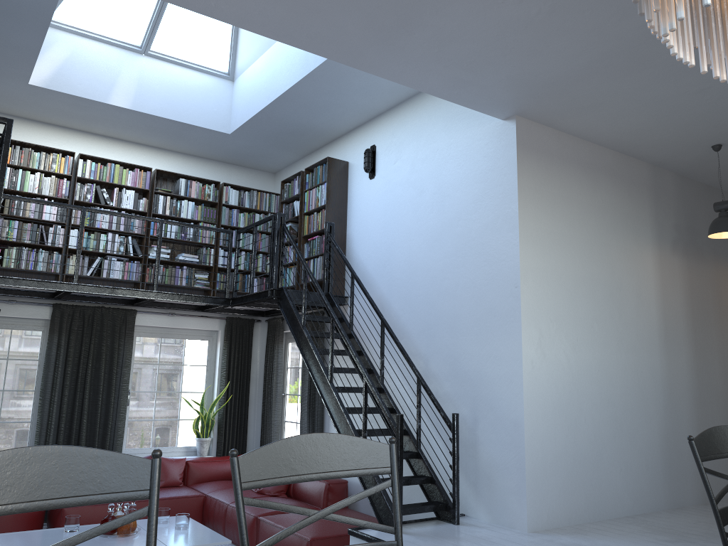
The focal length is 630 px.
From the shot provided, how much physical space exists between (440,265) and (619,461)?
228 centimetres

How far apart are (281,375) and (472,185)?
3845 mm

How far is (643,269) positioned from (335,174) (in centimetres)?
347

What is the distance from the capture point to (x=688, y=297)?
21.2ft

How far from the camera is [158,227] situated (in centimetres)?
721

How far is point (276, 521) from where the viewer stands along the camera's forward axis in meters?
5.64

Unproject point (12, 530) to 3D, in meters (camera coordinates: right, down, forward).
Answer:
(-3.29, 2.65, 5.90)

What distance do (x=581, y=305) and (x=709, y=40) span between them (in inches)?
174

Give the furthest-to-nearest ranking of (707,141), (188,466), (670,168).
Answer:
(188,466) → (670,168) → (707,141)

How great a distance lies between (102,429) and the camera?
7.29 meters

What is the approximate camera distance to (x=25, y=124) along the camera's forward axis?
292 inches

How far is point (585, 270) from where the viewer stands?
5551 millimetres

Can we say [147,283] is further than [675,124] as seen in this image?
Yes

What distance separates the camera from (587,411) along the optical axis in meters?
5.27

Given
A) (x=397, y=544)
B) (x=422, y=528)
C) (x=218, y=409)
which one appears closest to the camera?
(x=397, y=544)

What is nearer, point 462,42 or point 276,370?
point 462,42

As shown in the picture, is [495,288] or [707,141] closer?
[495,288]

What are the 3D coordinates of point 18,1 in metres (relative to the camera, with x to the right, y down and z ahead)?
(-2.80, -1.99, 5.09)

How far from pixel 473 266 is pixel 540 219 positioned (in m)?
0.70

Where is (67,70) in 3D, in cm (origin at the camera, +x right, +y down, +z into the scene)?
(-319, -190, 678)

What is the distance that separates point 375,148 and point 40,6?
11.4 feet

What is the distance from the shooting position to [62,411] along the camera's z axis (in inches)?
278

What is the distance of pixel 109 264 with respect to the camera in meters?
7.46
